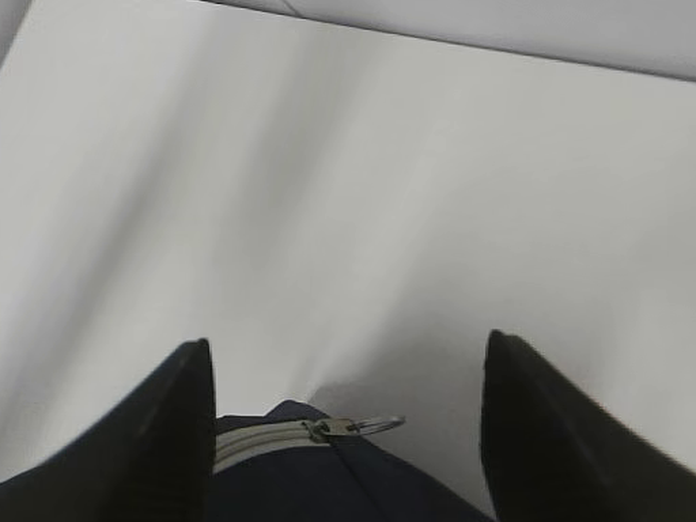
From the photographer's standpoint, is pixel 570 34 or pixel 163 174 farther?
pixel 163 174

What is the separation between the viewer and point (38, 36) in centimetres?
69.2

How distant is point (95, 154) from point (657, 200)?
460 mm

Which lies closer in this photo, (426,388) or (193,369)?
(193,369)

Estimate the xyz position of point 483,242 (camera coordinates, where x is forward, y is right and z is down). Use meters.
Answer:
(0.358, 0.073, -0.010)

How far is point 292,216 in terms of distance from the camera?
1.446 ft

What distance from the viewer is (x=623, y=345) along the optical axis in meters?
0.307

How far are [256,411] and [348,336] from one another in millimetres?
81

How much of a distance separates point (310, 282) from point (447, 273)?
96 millimetres

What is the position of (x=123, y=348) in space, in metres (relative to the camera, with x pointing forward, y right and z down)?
(0.508, -0.170, 0.066)

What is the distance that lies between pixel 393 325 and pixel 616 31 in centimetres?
18.8

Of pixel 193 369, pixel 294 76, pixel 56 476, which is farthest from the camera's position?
pixel 294 76

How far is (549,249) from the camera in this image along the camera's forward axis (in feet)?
1.104

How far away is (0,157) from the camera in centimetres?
68.0

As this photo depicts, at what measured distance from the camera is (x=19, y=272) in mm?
613

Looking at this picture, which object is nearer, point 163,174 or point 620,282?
point 620,282

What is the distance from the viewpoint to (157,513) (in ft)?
0.294

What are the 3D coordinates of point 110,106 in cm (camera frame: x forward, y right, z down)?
(59.0, -20.9, -13.6)

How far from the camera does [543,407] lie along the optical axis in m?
0.093

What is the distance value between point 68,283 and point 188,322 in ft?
0.506

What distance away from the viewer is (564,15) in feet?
1.046

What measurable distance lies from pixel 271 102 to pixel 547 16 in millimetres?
213

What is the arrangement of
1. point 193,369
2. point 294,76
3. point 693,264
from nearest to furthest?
point 193,369 < point 693,264 < point 294,76
